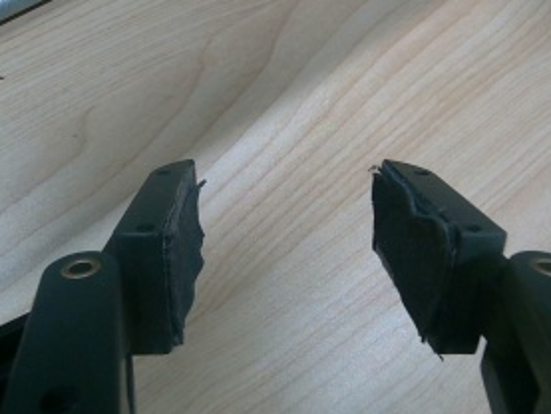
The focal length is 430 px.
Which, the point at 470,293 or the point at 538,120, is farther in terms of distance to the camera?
the point at 538,120

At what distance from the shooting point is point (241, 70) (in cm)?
17.0

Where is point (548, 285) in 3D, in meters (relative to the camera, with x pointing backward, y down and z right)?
(-0.070, 0.013, 0.043)

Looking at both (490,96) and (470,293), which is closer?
(470,293)

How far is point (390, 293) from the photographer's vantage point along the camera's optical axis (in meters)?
0.157

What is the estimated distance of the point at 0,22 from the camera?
157mm

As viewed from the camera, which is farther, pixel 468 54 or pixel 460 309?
pixel 468 54

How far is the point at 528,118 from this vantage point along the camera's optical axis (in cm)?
18.9

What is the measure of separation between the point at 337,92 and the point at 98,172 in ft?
0.317

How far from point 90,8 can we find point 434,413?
7.68 inches

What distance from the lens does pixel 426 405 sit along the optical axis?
14.9 cm

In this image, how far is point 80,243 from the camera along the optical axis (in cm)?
14.2

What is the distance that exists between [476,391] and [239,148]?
0.396ft

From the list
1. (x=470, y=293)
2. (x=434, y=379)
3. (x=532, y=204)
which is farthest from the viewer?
(x=532, y=204)

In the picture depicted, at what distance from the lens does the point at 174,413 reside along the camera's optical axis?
133mm

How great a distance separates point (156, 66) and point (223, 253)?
77mm

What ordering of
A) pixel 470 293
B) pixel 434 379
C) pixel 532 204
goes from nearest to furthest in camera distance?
pixel 470 293, pixel 434 379, pixel 532 204

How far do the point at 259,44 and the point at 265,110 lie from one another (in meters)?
0.029

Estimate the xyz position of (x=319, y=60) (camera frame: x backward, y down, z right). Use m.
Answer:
(-0.178, -0.060, 0.018)

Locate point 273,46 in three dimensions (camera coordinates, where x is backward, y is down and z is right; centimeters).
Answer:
(-17.5, -6.5, -0.1)

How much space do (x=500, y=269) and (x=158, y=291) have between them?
62 mm

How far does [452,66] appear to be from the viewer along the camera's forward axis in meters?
0.189

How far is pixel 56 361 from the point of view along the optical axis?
0.055 meters
